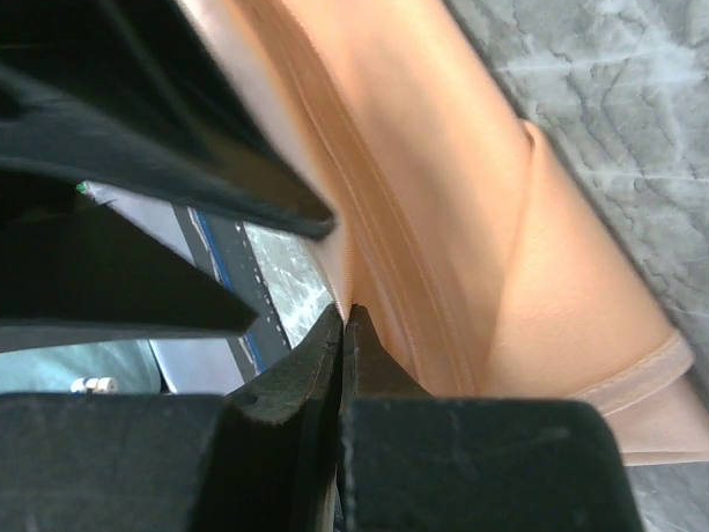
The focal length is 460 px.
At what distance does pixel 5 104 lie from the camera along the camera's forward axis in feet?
0.255

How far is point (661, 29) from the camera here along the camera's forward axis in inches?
3.93

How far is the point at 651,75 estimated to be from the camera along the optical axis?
0.342 feet

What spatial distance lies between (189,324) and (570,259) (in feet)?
0.377

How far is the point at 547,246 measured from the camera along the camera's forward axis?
11.6cm

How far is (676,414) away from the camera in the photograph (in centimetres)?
11.9

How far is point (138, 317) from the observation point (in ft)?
0.453

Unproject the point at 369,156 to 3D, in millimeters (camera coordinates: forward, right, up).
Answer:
(151, 5, 36)

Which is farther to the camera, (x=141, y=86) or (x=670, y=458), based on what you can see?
(x=670, y=458)

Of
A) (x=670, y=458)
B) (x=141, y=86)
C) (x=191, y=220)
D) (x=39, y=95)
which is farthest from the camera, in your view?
(x=191, y=220)

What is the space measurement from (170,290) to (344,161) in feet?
0.235

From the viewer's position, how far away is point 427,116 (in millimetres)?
136

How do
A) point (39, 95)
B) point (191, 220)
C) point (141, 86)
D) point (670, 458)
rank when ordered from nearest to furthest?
point (39, 95) → point (141, 86) → point (670, 458) → point (191, 220)

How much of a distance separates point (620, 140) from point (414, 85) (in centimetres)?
5.9

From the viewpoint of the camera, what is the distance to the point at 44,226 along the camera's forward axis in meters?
0.142

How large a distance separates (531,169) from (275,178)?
6.9cm

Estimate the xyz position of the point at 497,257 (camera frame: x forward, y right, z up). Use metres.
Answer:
(0.130, 0.041, 0.003)

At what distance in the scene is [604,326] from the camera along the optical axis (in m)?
0.112

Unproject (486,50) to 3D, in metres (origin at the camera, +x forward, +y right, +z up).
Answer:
(0.134, 0.040, 0.065)

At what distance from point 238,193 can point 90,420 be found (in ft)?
0.267

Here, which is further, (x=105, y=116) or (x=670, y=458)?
(x=670, y=458)

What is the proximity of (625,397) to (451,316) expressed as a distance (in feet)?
0.172
